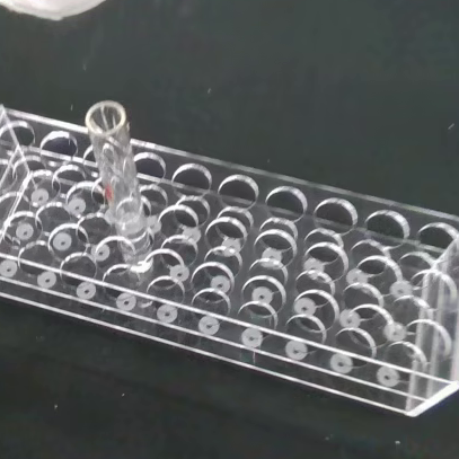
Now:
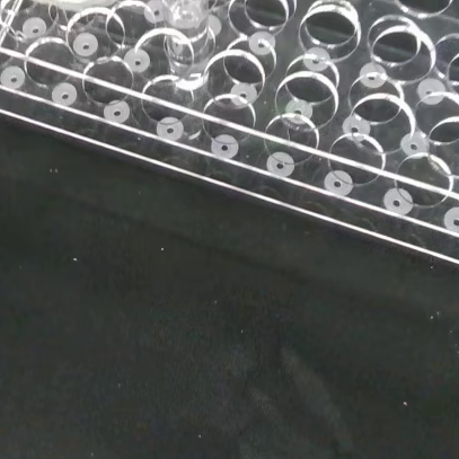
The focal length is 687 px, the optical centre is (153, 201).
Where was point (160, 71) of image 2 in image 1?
[117, 260]
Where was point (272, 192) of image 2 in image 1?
[205, 347]
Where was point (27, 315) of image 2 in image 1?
[19, 454]
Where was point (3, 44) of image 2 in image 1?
[1, 248]
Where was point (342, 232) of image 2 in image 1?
[258, 376]
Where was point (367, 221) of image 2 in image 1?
[274, 367]
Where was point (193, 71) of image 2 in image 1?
[139, 260]
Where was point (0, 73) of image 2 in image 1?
out of view
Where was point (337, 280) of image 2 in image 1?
[255, 412]
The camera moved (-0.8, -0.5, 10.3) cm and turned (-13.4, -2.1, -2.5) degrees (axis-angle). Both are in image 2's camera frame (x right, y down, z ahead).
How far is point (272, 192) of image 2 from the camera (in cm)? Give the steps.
In image 1: (205, 347)
Lens distortion: small
Without the rotation = (205, 347) rotated by (13.4, 2.1, 2.5) degrees = (226, 187)
Shift in x = 226 - 272 = -46 px
Pixels from centre = 226 - 153 = 73 px
Depth = (focal length * move right - pixels from centre * move ahead) / shift = (687 * (-0.8) - 73 * 10.3) / (-46) = (-549.6 - 751.9) / (-46) = -1301.5 / (-46) = 28.3 cm
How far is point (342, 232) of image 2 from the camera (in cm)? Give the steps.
In image 1: (258, 376)
Lens distortion: small
Without the rotation = (258, 376) rotated by (13.4, 2.1, 2.5) degrees = (276, 217)
Shift in x = 276 - 342 = -66 px
Pixels from centre = 276 - 153 = 123 px
Depth = (focal length * move right - pixels from centre * move ahead) / shift = (687 * (-0.8) - 123 * 10.3) / (-66) = (-549.6 - 1266.9) / (-66) = -1816.5 / (-66) = 27.5 cm
